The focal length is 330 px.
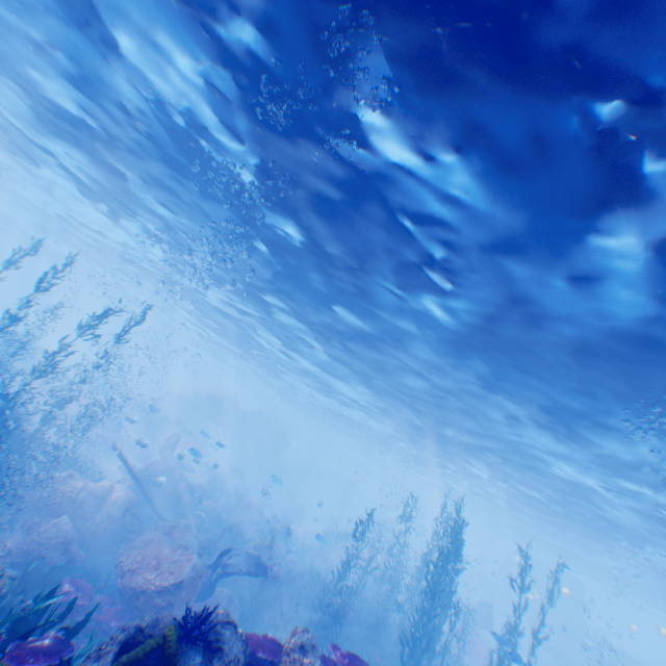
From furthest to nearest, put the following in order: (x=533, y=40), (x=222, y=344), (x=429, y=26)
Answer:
(x=222, y=344) > (x=429, y=26) > (x=533, y=40)

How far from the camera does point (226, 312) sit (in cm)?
2605

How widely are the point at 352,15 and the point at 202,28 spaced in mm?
3836

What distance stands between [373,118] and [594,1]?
12.6 feet

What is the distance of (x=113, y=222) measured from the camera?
21.5 metres

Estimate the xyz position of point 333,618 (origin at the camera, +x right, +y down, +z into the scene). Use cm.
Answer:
(2, 1173, 1368)

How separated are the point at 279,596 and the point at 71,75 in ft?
75.7

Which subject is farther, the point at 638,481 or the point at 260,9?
the point at 638,481

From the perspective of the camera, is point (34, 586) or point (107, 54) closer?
point (34, 586)

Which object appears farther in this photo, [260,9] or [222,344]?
[222,344]

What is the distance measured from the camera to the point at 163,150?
12.1 metres

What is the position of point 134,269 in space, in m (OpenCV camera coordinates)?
(-17.34, -5.60, 29.12)

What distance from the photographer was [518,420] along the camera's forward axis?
52.5 ft

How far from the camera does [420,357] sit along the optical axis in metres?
15.6

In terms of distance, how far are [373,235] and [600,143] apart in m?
5.73

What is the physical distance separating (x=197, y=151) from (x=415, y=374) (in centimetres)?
1371

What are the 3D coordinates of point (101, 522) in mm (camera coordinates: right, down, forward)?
(-8447, 6928, 12148)

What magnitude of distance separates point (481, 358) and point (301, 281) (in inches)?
327

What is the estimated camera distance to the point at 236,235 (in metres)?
14.7

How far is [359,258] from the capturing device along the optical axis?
11617 millimetres

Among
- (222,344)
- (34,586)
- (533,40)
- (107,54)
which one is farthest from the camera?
(222,344)

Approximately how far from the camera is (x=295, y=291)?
1653cm

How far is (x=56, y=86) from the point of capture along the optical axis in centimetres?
1214
